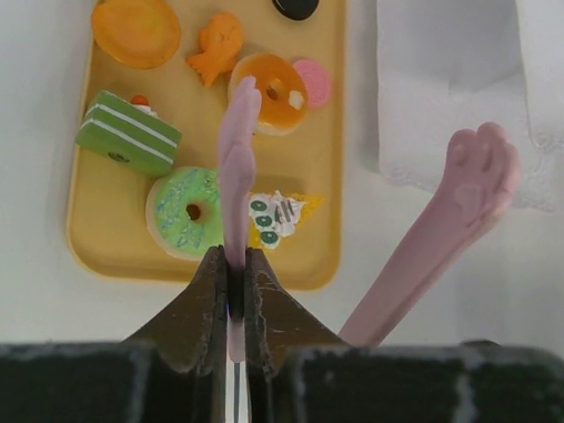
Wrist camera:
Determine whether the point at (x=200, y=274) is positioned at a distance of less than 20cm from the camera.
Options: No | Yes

Yes

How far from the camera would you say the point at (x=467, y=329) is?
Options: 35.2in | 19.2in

19.2in

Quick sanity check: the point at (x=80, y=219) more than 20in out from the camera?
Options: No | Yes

No

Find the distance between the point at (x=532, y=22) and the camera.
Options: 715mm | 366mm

366mm

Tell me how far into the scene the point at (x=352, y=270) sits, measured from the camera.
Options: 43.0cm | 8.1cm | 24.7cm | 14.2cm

43.0cm

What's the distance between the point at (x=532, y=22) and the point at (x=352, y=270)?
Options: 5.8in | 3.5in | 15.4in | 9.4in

9.4in

